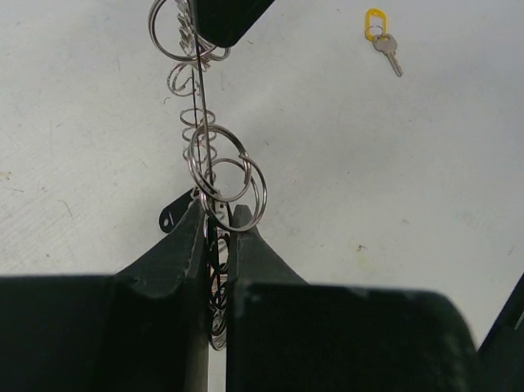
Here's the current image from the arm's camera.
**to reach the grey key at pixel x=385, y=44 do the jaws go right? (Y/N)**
Y

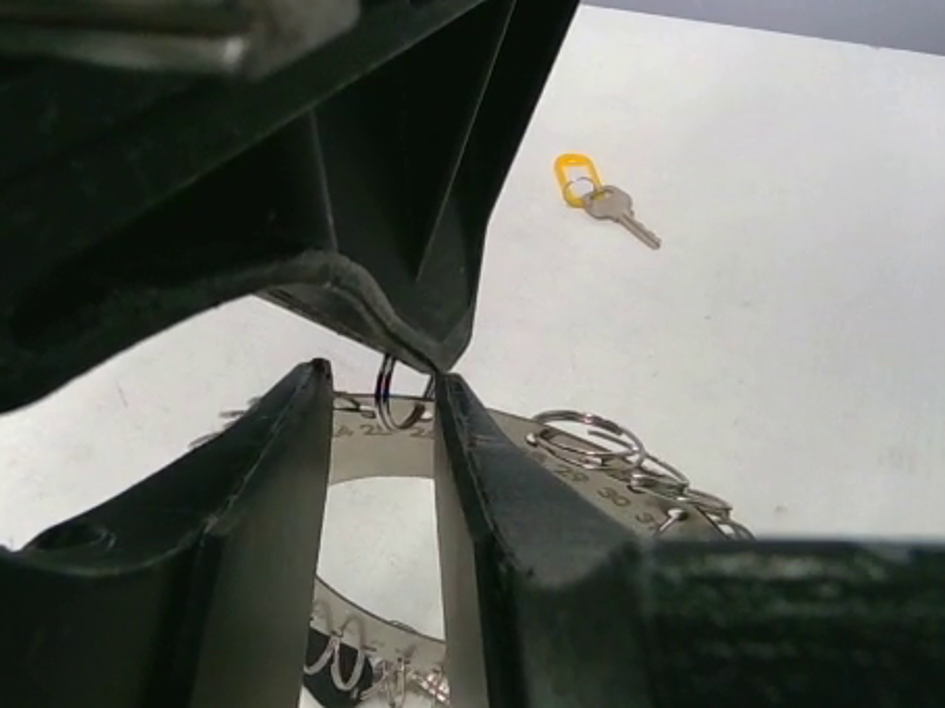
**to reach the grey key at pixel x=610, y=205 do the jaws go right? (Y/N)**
Y

